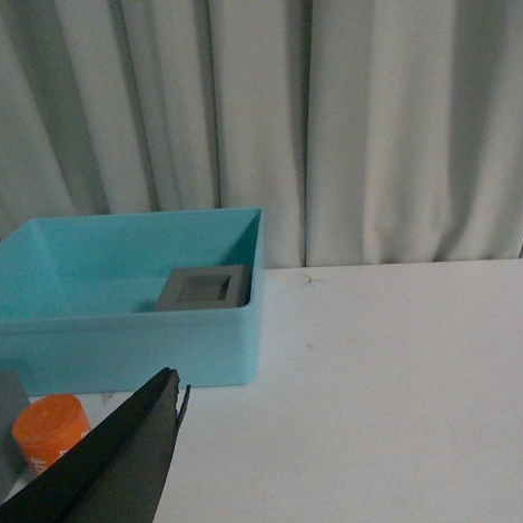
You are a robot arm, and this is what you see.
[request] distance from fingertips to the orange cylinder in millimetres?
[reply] 300
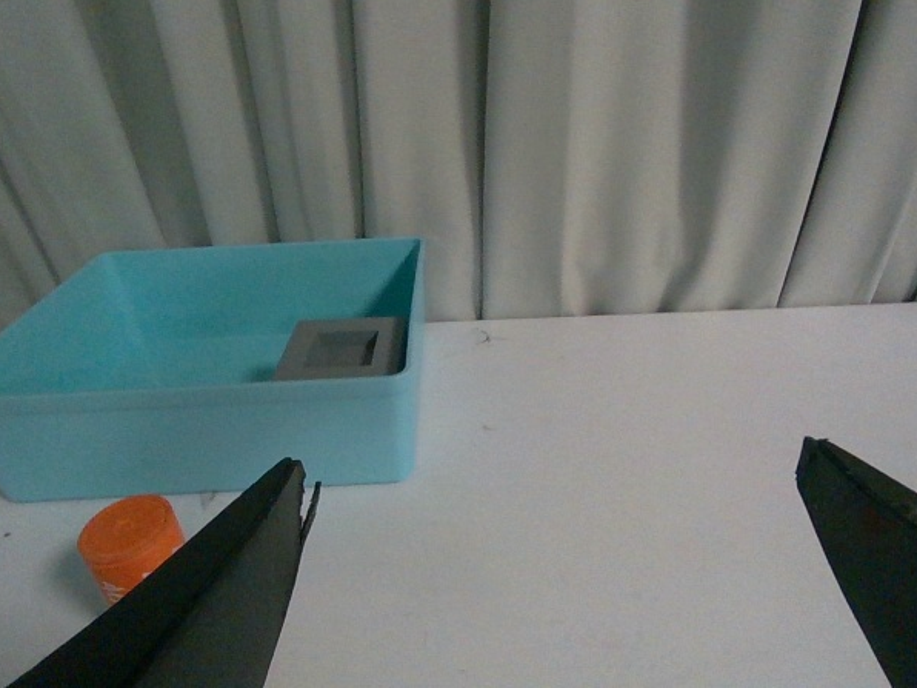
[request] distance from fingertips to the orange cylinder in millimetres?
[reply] 298
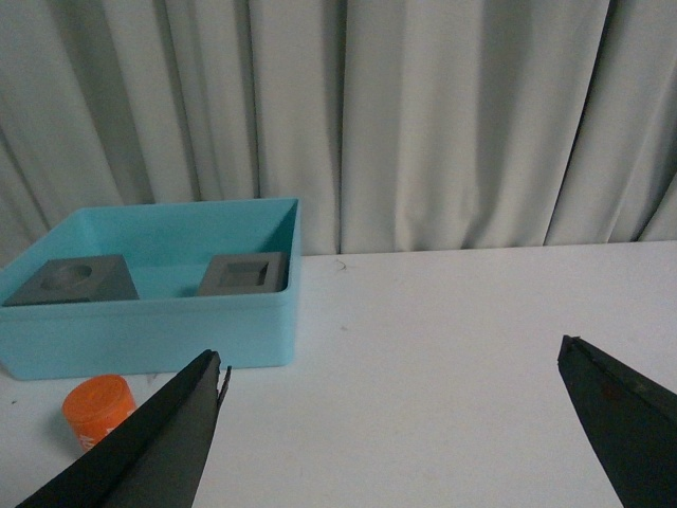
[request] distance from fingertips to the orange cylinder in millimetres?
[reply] 300
